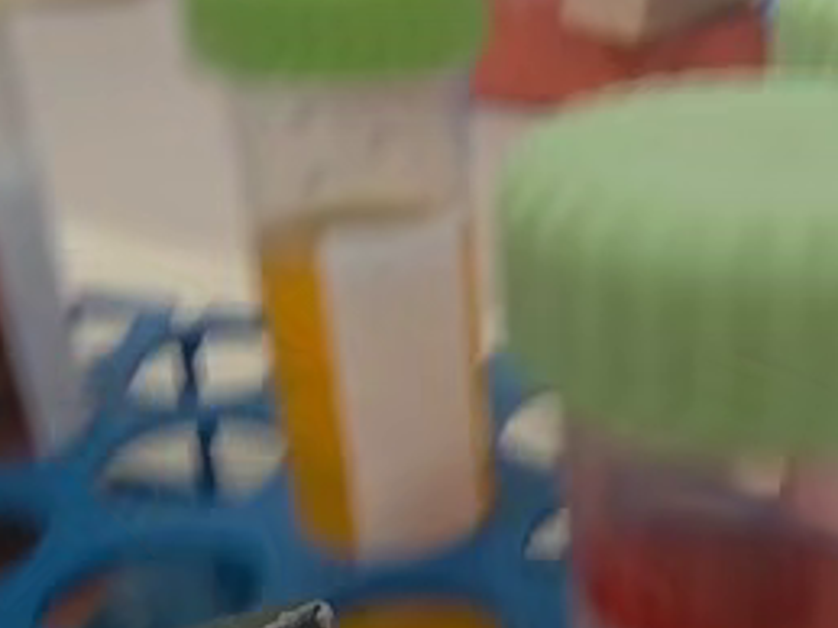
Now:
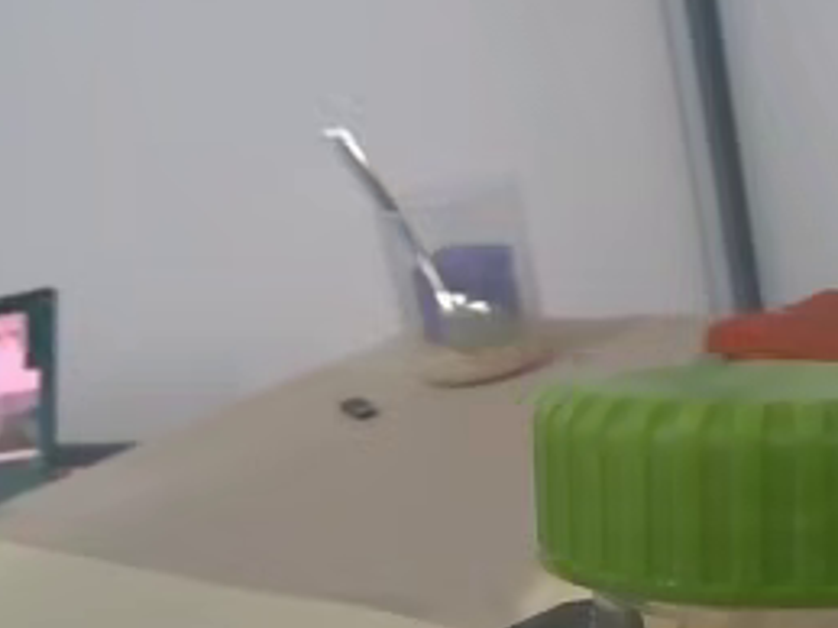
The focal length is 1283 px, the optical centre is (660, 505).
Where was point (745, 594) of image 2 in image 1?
moved
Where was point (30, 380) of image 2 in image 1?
out of view
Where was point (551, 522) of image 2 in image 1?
moved
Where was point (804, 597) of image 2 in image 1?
moved
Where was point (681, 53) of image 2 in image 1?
out of view
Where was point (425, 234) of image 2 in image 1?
out of view
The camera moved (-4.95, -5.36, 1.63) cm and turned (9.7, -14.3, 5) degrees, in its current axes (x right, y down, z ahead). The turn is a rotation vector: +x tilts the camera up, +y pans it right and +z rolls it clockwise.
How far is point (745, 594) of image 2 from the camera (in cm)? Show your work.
Same point in image 1: it moved, so can't triangulate
Estimated depth ≈ 7.4 cm
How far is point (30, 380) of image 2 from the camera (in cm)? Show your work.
Same point in image 1: out of view, so can't triangulate
Estimated depth ≈ 116.2 cm
